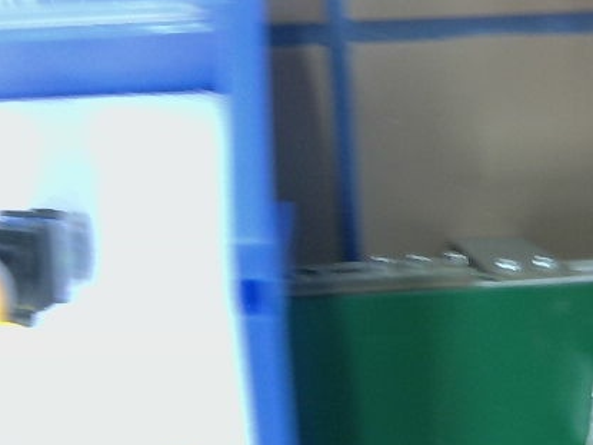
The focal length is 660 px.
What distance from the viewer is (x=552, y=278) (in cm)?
24.9

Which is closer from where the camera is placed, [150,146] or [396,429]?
[396,429]

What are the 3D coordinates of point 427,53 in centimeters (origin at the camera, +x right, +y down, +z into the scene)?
(6.1, -7.8, 30.3)

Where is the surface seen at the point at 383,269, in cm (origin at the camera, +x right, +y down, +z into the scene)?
(3.4, 1.8, 25.6)

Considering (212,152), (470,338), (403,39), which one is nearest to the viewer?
(470,338)

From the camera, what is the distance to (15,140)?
0.283m

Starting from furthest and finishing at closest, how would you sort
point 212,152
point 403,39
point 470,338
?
point 403,39 → point 212,152 → point 470,338

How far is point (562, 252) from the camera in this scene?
0.318m

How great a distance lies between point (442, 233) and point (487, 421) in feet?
0.312

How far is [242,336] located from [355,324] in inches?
3.03

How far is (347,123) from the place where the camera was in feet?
1.018

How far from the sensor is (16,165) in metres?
0.285

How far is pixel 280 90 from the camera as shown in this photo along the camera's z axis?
309 mm

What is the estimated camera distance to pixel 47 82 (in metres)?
0.275

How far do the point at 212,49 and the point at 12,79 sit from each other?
8.4 centimetres

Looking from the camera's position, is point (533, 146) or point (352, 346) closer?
point (352, 346)

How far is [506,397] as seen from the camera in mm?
257

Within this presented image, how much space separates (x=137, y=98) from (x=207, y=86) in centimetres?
2.9

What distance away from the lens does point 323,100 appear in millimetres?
309

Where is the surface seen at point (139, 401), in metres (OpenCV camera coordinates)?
(-0.070, 0.080, 0.300)

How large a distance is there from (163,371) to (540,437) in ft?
0.533

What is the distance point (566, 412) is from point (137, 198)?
0.644 ft
